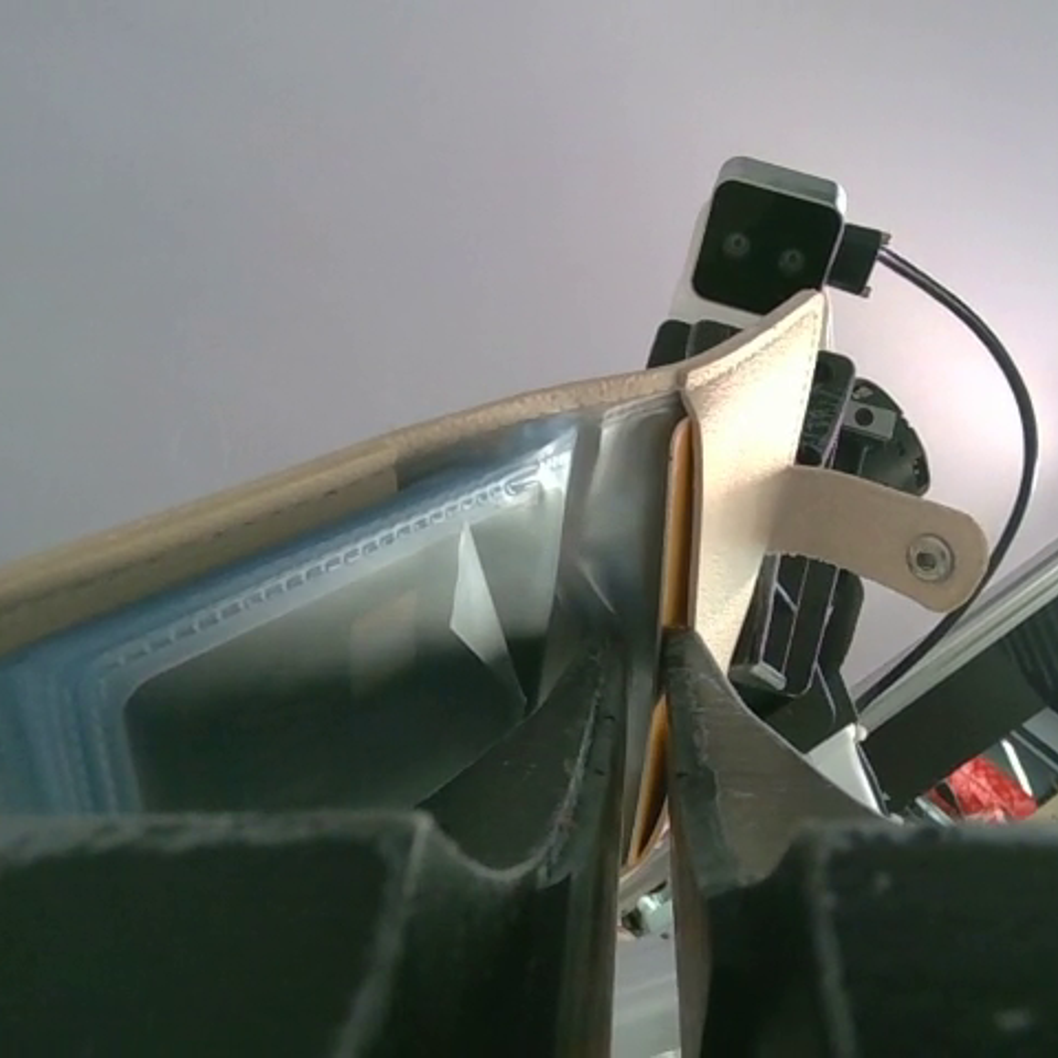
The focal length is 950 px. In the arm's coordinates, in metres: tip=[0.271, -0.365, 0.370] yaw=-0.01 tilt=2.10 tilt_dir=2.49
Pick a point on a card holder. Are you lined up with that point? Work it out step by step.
Card holder: pixel (267, 497)
Where the gripper would land, going straight down: (645, 646)
Gap right in the picture ≈ -0.031 m
Gap up in the picture ≈ -0.058 m, after correcting for the viewing angle (in raw pixels, the point is above the landing spot)
Picture right, in the arm's axes = (cos(yaw), sin(yaw)) = (cos(-0.01), sin(-0.01)) = (1.000, -0.010)
Picture up, in the arm's axes = (-sin(yaw), cos(yaw)) = (0.010, 1.000)
Move = gap right × picture right + gap up × picture up = -0.031 × (1.000, -0.010) + (-0.058) × (0.010, 1.000) = (-0.032, -0.058) m
New position = tip + move = (0.271, -0.365) + (-0.032, -0.058) = (0.239, -0.423) m
Distance to move = √((-0.032)² + (-0.058)²) = 0.066 m
Lined up (within 0.02 m)? 0.066 ≥ 0.02, so no
